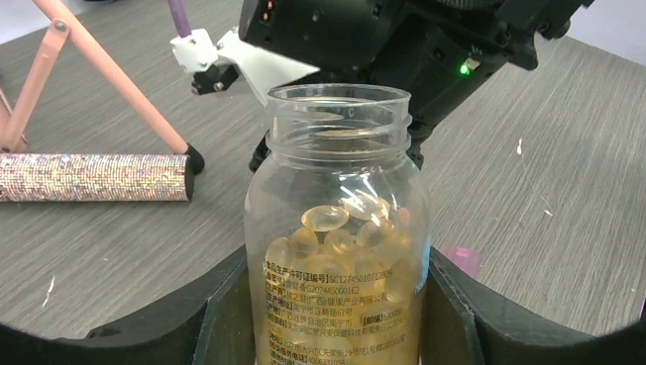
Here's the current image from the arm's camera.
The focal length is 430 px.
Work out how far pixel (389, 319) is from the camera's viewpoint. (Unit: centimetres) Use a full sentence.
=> Seen from the camera, pixel (389, 319) lies at a depth of 10.0 cm.
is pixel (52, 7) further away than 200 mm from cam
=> yes
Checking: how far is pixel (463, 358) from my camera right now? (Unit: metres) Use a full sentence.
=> Pixel (463, 358) is at a depth of 0.082 m.
